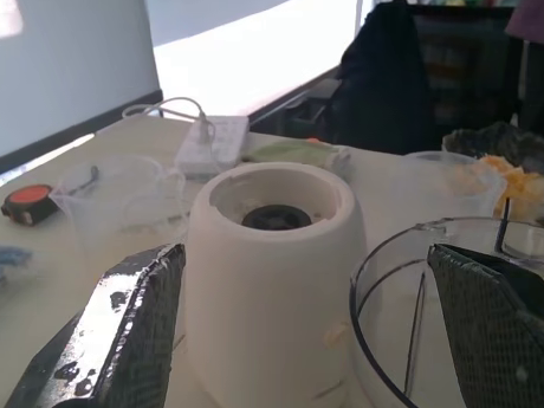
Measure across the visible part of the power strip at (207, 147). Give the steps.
True size ≈ 9.1 cm
Opposite edges: (180, 147), (243, 147)
Size in pixels = 243 − 180 = 63 px
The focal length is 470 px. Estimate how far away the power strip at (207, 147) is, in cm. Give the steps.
Distance from the camera = focal length × true size ÷ size in pixels = 470 × 9.1 ÷ 63 = 67.9 cm
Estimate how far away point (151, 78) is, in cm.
111.0
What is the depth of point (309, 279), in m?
0.268
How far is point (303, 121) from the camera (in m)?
1.101
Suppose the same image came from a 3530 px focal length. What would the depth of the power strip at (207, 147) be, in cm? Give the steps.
Distance from the camera = focal length × true size ÷ size in pixels = 3530 × 9.1 ÷ 63 = 509.9 cm
